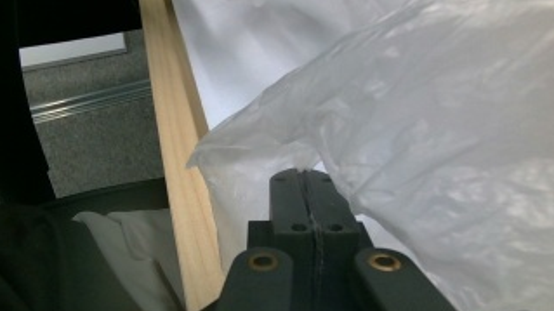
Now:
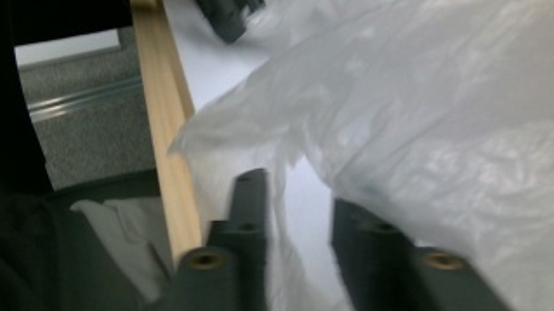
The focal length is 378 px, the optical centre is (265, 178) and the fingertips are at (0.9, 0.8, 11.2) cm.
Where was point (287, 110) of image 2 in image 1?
[306, 122]
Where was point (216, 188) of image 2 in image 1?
[235, 201]
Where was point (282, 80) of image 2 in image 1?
[299, 95]
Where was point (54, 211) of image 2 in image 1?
[57, 223]
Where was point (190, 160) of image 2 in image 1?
[207, 175]
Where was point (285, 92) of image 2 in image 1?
[303, 106]
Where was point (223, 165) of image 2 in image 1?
[242, 179]
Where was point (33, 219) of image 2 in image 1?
[35, 233]
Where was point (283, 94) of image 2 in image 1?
[302, 107]
